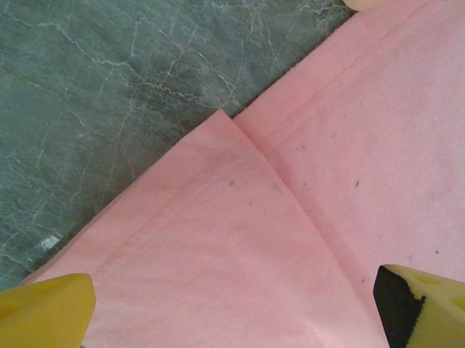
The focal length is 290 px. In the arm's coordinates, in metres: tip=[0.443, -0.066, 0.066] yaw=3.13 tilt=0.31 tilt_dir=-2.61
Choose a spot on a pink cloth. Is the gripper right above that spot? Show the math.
Pink cloth: at (251, 241)
Spot straight below the gripper: (206, 216)
Gap right in the picture ≈ 0.023 m
Gap up in the picture ≈ -0.017 m
Picture right, in the arm's axes = (cos(yaw), sin(yaw)) = (cos(3.13), sin(3.13)) = (-1.000, 0.012)
Picture up, in the arm's axes = (-sin(yaw), cos(yaw)) = (-0.012, -1.000)
Move = gap right · picture right + gap up · picture up = 0.023 · (-1.000, 0.012) + (-0.017) · (-0.012, -1.000) = (-0.023, 0.017) m
New position = tip + move = (0.443, -0.066) + (-0.023, 0.017) = (0.420, -0.049) m
Distance to move = √((-0.023)² + 0.017²) = 0.029 m
Lined up (within 0.02 m)? 0.029 ≥ 0.02, so no
